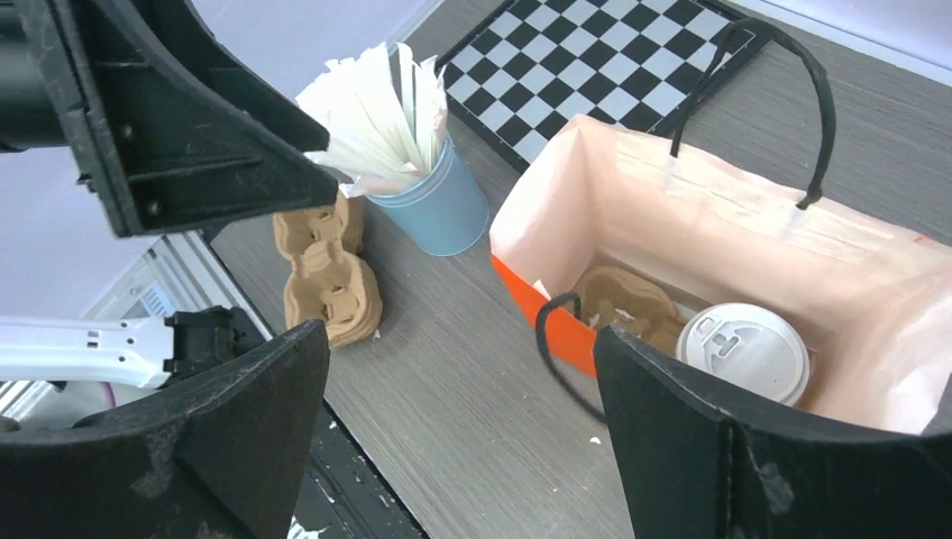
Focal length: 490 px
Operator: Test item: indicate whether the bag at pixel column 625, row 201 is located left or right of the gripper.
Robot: The bag at pixel column 625, row 201? right.
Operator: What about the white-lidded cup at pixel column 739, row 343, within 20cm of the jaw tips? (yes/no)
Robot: no
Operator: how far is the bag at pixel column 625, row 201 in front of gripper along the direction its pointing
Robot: 19cm ahead.
